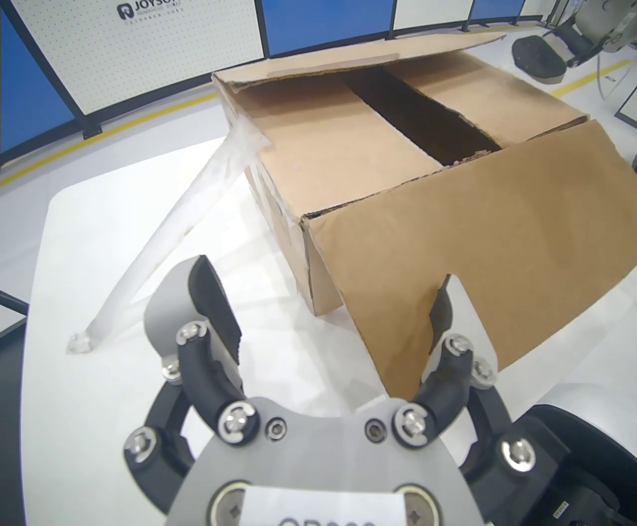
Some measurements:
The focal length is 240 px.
Is it point (349, 29) or point (521, 26) that's closer to the camera?
=> point (349, 29)
Let me know the depth of point (137, 416). A rough figure will do.
=> 219 mm
what is distance between point (482, 185) and point (349, 29)
A rough figure will do.
=> 2994 mm
From this vantage point, how far off is point (216, 144)? A rough figure will do.
=> 451 mm
Could you estimate how far point (482, 185) is from the camera? A rough figure will do.
=> 153 mm
How far is point (137, 416) from point (216, 144)? A rough figure will do.
=> 444 mm
Need to know if point (276, 336) is further from the camera than point (223, 207).
=> no
